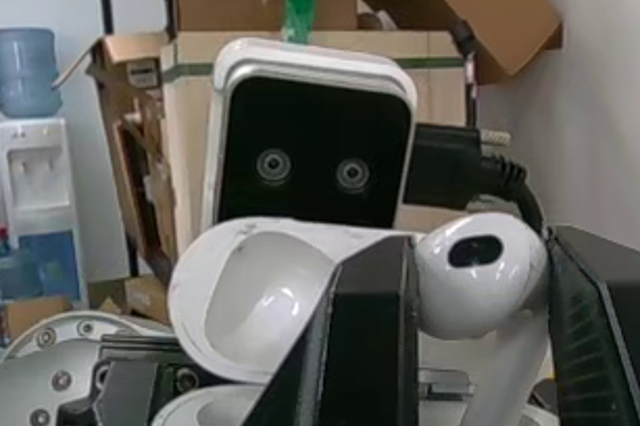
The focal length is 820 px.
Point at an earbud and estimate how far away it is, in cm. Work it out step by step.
Position in the image: (484, 262)
Edges: (478, 216), (485, 335)
Size in the image = sqrt((485 - 478)^2 + (335 - 216)^2) = 119 px
Real size ≈ 1.5 cm
Depth = focal length * real size / size in the image = 820 * 1.5 / 119 = 10.3 cm
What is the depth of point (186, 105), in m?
0.995
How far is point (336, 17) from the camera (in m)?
1.051
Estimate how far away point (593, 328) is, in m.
0.075
